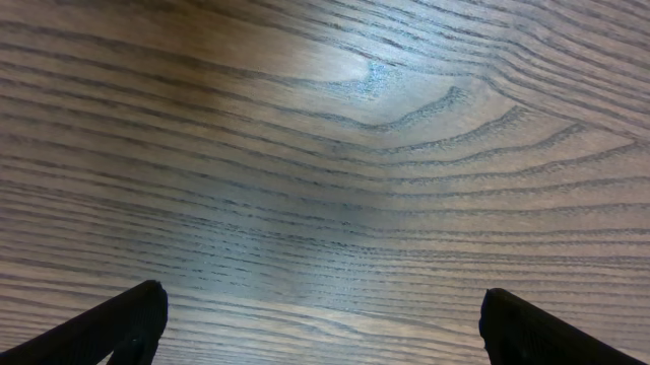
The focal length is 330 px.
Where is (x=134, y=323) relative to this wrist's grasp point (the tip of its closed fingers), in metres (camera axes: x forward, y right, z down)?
(-0.015, -0.046, 0.001)

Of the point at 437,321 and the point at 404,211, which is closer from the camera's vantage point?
the point at 404,211

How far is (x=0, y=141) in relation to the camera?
0.417 feet

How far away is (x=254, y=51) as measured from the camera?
12.4 cm

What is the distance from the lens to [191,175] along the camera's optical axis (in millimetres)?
140

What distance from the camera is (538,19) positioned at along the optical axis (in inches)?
5.12

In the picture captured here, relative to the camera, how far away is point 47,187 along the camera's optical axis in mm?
135

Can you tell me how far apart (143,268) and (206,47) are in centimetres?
10.4

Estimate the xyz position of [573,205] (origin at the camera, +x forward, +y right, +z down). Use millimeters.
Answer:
(164, 124, 11)

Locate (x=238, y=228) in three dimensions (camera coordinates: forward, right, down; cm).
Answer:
(15.1, -4.1, 2.1)

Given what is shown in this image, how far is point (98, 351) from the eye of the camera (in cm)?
6.8

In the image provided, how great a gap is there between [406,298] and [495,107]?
105 mm

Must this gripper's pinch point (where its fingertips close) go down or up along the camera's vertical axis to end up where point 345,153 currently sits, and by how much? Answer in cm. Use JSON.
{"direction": "up", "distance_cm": 4.7}

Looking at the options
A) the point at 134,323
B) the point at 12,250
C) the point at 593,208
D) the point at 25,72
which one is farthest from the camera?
the point at 593,208

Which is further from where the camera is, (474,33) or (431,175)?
(431,175)

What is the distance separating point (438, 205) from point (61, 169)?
16.4cm

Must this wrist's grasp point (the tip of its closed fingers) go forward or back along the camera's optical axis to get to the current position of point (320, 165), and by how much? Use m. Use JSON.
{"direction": "forward", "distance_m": 0.048}

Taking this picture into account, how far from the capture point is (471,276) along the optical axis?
0.572ft

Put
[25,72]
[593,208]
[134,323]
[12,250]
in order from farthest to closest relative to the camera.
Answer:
[593,208], [12,250], [25,72], [134,323]

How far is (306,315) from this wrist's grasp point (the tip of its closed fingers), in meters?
0.087

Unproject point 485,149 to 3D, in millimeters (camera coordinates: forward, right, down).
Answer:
(148, 72, -15)

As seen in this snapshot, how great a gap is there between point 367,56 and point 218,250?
10.8 cm

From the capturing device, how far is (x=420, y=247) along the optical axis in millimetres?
164

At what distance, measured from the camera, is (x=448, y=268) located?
0.171 m

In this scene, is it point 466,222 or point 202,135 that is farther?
point 466,222

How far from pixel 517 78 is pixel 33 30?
185 mm
